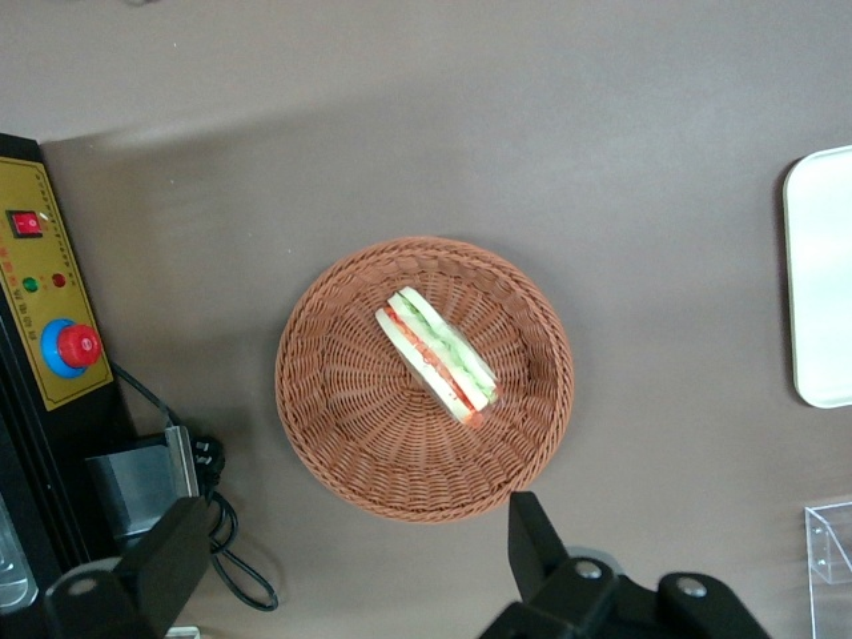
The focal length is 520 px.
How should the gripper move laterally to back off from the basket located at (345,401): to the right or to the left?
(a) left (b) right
b
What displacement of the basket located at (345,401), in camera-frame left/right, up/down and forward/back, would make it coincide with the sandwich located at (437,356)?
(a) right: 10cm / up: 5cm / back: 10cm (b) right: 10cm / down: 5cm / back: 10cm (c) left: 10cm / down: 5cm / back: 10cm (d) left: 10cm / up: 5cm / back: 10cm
a
